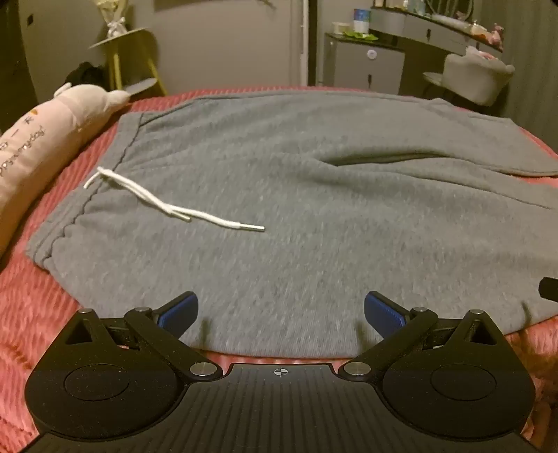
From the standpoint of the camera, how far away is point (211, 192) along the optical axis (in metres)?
0.256

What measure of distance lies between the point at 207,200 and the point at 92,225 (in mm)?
138

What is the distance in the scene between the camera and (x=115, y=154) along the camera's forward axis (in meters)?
0.317

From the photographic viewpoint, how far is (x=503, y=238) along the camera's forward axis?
0.699 feet

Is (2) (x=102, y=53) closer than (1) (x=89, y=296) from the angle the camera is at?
No

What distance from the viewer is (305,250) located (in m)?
0.210

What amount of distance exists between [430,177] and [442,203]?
0.045 m

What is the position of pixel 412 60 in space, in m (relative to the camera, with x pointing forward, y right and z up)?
(1.182, 0.803, 1.051)

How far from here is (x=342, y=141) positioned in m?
0.306

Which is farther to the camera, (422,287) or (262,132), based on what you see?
(262,132)

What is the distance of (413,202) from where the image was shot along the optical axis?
246 millimetres

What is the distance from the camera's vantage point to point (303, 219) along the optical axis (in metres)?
0.231

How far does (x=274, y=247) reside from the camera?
21.2 centimetres

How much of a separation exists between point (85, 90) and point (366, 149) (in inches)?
19.52

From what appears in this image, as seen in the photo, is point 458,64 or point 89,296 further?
point 458,64

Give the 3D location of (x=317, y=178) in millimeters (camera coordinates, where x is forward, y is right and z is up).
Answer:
(268, 38, 57)

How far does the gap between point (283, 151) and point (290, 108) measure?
137 mm

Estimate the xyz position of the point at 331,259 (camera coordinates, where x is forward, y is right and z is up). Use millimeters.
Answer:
(205, 40, -22)

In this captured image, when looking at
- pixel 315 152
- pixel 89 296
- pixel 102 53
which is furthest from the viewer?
pixel 102 53

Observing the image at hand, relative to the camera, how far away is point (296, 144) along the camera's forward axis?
31.2 centimetres

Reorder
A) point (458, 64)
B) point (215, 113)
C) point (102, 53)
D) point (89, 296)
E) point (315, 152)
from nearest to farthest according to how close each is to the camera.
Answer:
point (89, 296)
point (315, 152)
point (215, 113)
point (458, 64)
point (102, 53)

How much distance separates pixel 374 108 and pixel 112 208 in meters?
0.430

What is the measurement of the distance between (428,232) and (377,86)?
145.2 centimetres
